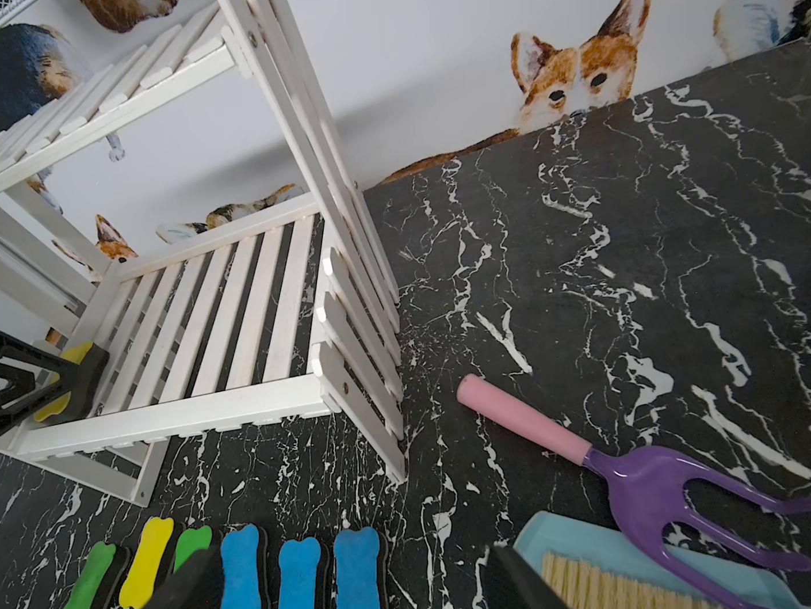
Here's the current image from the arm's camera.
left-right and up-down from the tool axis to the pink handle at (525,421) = 12.5 cm right / 9.1 cm down
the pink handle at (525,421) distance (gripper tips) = 23.6 cm
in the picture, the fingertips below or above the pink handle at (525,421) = below
